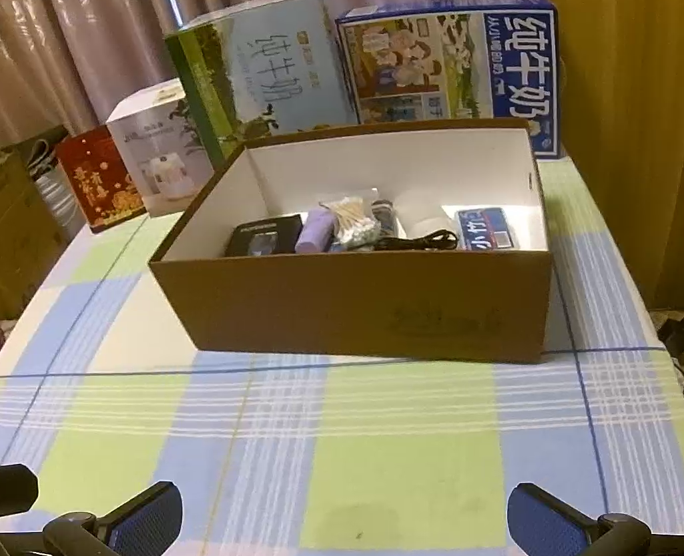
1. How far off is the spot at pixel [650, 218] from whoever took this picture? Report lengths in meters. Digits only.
0.810
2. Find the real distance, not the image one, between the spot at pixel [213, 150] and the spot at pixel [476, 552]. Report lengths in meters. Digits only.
0.603
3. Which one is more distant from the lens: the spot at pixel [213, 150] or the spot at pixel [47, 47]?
spot at pixel [47, 47]
